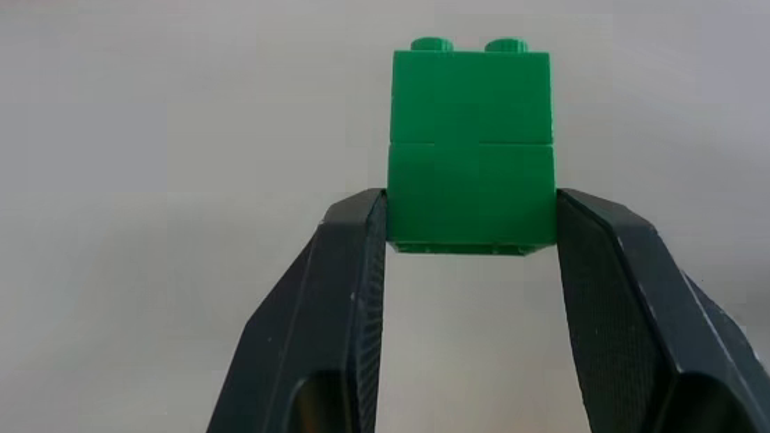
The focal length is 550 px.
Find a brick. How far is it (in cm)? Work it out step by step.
Pixel: (472, 149)
Opposite edges: (390, 146), (553, 146)
Apparent span = 553 - 390 = 163 px
Actual span ≈ 2.9 cm
Depth = focal length · actual span / apparent span = 550 · 2.9 / 163 = 9.8 cm
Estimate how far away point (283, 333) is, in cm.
6.4
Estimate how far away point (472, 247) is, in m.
0.096
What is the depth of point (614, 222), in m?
0.077
